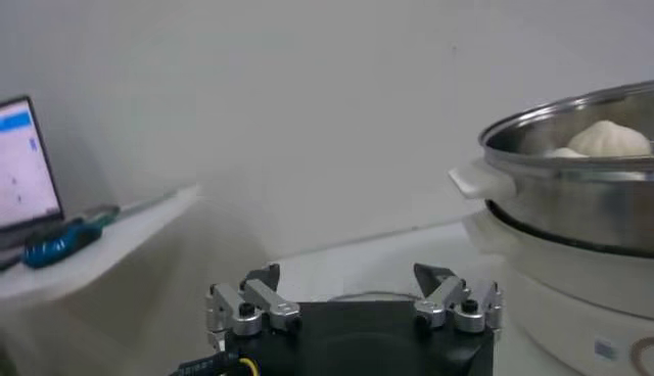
1. Give me the direct distance from the point at [514, 179] to the point at [96, 133]. Give it in centimetres. Return JSON.
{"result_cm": 78.1}
2. how far the point at [447, 202] from the point at [392, 106]
Give it in centimetres. Return JSON.
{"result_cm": 21.9}
3. Which is farther out, the point at [337, 94] or the point at [39, 253]? Return JSON.
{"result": "point at [337, 94]"}
4. how far behind the point at [514, 179], depth-wise, is the point at [96, 133]? Give it in centimetres. Return JSON.
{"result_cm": 41.0}
